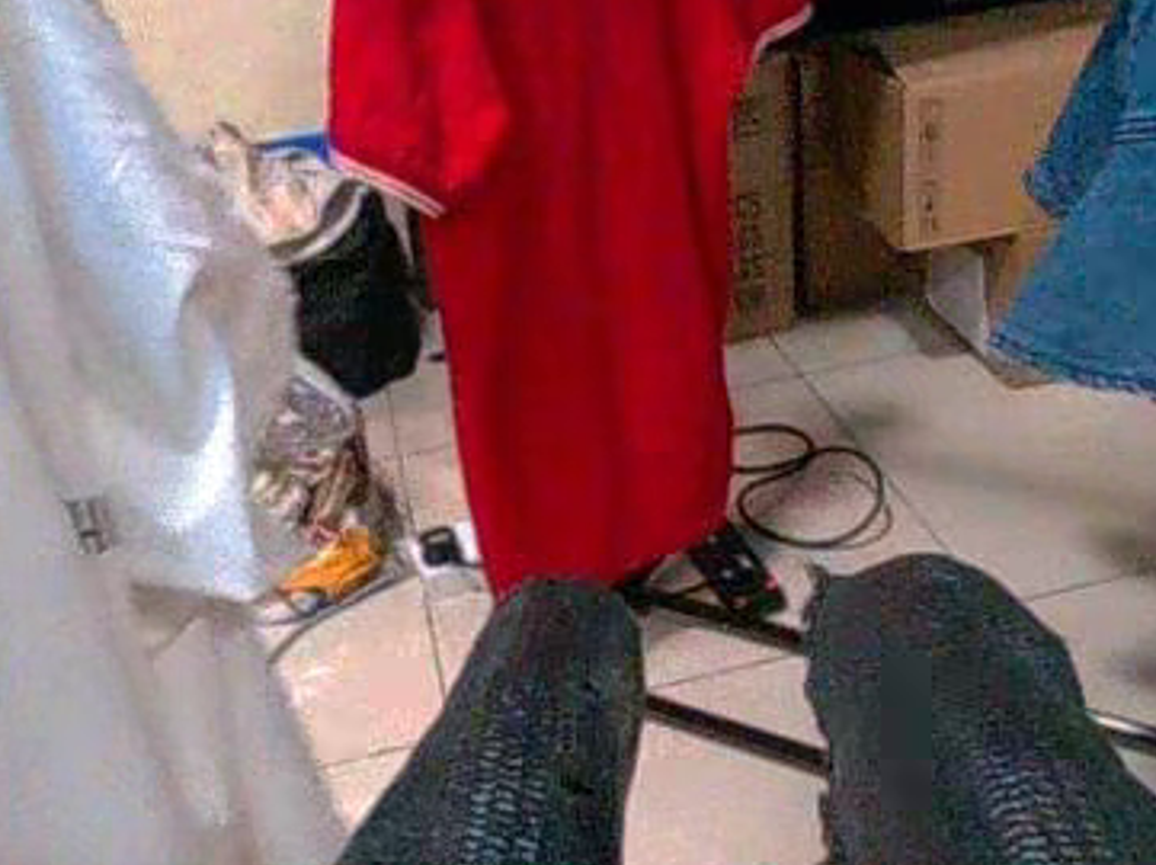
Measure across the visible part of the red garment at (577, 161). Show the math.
Physical span ~ 28.3 cm
Edge pixels: (341, 161), (725, 161)
Span in the image = 725 - 341 = 384 px
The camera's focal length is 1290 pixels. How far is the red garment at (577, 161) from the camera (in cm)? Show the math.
Depth = focal length * physical span / span in the image = 1290 * 28.3 / 384 = 95.1 cm
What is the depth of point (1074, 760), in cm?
6.9
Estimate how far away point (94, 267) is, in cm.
35.8
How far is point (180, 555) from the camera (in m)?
0.39
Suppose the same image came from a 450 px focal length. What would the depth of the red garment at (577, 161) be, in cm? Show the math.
Depth = focal length * physical span / span in the image = 450 * 28.3 / 384 = 33.2 cm
